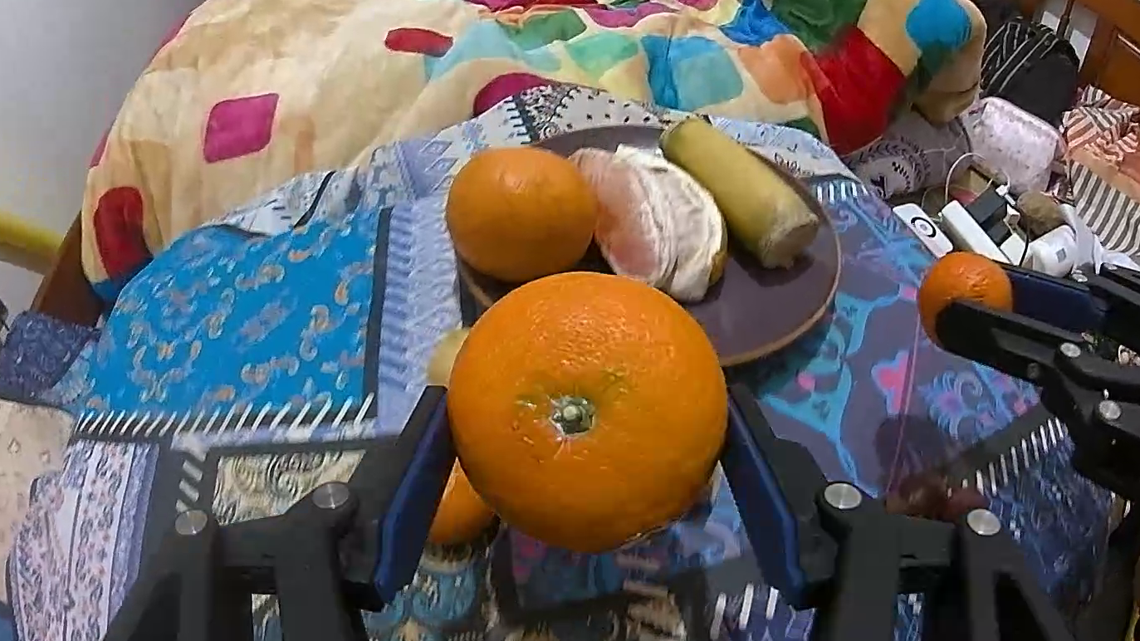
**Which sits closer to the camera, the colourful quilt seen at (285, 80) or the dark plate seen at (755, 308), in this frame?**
The dark plate, it seems.

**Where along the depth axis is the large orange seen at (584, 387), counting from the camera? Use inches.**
It's roughly 3.7 in from the lens.

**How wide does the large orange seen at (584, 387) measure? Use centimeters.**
About 5.7 cm, judging by the image.

